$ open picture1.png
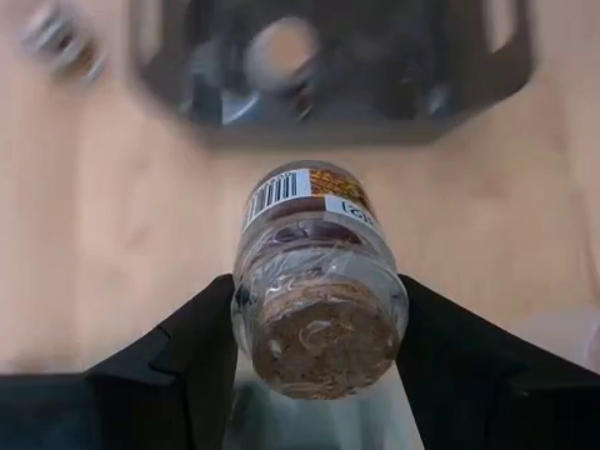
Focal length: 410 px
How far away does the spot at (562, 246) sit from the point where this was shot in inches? 10.6 inches
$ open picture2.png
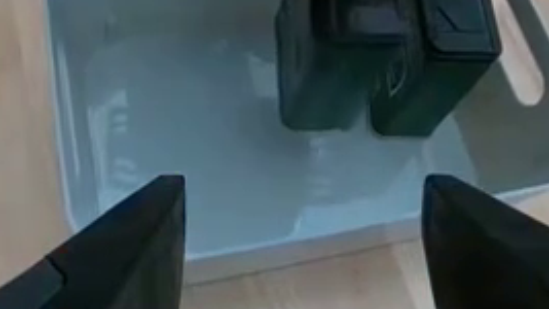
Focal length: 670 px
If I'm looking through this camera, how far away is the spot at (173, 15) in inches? 12.7 inches
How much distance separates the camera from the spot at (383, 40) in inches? 8.7 inches
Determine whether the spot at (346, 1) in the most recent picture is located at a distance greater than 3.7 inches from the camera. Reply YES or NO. YES
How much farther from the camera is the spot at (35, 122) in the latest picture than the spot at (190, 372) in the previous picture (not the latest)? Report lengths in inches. 9.7 inches
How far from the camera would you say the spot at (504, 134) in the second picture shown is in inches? 12.1 inches
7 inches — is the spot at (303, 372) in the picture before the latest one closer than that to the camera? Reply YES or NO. YES
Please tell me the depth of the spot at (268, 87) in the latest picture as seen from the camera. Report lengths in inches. 13.0 inches
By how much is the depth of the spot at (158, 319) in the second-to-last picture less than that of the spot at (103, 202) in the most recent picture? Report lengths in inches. 1.9 inches
